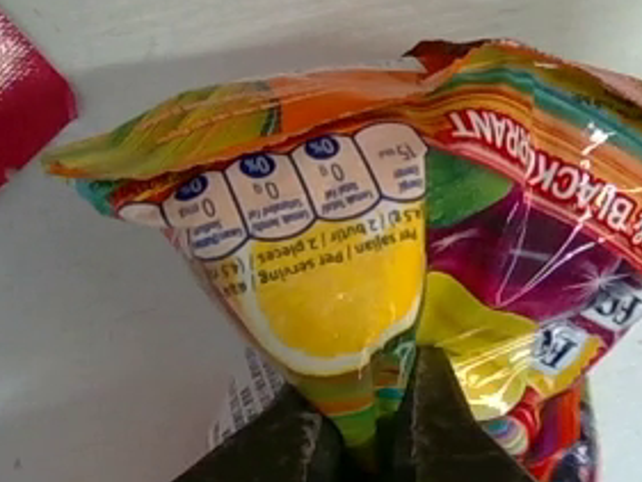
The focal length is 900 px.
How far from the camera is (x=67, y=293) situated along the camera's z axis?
0.17 metres

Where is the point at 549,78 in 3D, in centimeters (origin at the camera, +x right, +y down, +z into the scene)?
(3.2, -2.2, 12.2)

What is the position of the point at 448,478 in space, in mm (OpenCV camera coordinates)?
(13, 23, 87)

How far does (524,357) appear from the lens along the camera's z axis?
0.407ft

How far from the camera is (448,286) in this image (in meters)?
0.12

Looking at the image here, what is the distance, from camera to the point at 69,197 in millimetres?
160

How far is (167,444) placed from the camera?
0.19 m

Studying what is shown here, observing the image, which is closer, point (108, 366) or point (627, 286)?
point (627, 286)

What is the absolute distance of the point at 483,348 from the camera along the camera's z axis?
4.79 inches

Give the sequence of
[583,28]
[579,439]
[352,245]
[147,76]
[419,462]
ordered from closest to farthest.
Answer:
[419,462] < [352,245] < [579,439] < [147,76] < [583,28]

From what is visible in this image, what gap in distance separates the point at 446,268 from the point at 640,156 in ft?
0.10

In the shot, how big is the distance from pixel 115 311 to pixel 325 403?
71 mm

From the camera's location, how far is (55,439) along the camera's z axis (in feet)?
0.58

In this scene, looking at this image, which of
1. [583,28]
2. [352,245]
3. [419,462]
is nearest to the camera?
[419,462]

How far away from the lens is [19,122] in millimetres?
151

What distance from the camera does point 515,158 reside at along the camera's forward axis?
4.59 inches

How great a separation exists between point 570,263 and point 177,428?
3.84 inches

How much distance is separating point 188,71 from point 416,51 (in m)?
0.04

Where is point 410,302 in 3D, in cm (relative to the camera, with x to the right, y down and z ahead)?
(1.2, 0.8, 11.4)

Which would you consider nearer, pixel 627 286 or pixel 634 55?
pixel 627 286

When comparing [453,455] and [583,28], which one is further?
[583,28]

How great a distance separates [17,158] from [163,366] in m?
0.05

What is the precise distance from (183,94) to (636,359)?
14.9 cm
